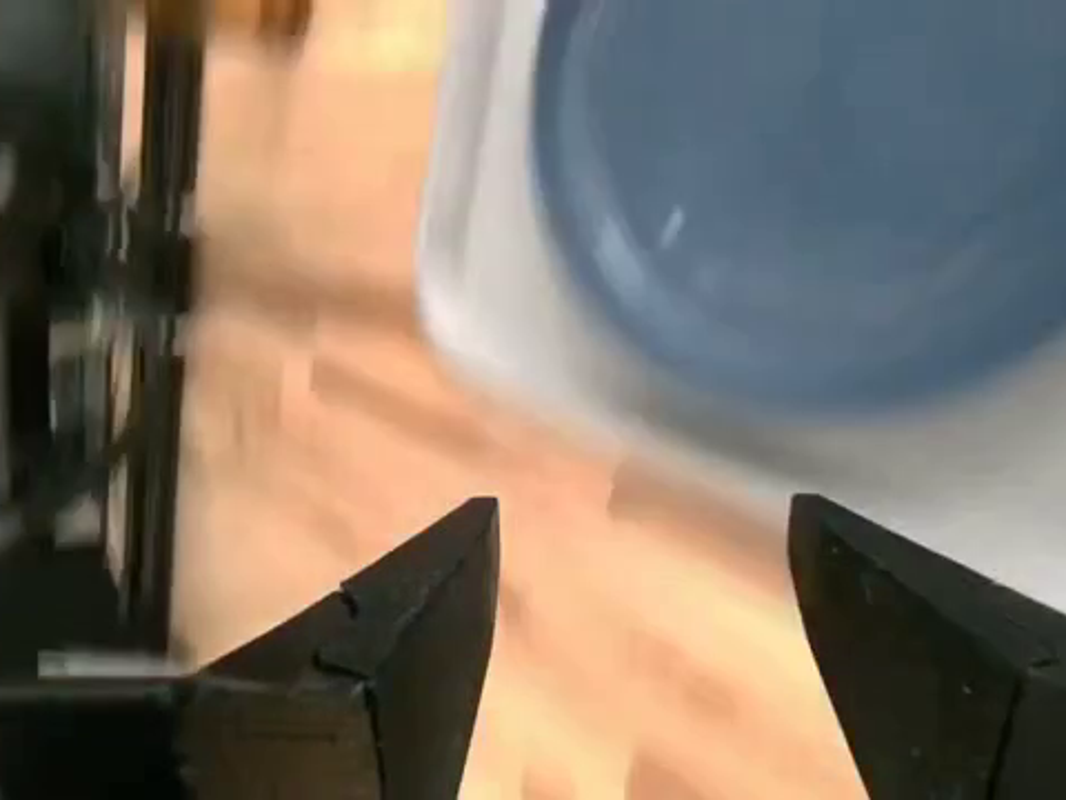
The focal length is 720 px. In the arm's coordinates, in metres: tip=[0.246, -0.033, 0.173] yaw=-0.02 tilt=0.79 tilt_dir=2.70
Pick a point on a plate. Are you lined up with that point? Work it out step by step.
Plate: at (882, 178)
Where the gripper would land if it went straight down: (976, 432)
Error right in the picture ≈ -0.033 m
Error up in the picture ≈ 0.089 m
Picture right, in the arm's axes = (cos(yaw), sin(yaw)) = (cos(-0.02), sin(-0.02)) = (1.000, -0.020)
Picture up, in the arm's axes = (-sin(yaw), cos(yaw)) = (0.020, 1.000)
Move = error right · picture right + error up · picture up = -0.033 · (1.000, -0.020) + 0.089 · (0.020, 1.000) = (-0.031, 0.090) m
Target = tip + move = (0.246, -0.033) + (-0.031, 0.090) = (0.215, 0.057) m
Length of the move = √((-0.031)² + 0.090²) = 0.095 m
Lined up (within 0.02 m)? 0.095 ≥ 0.02, so no
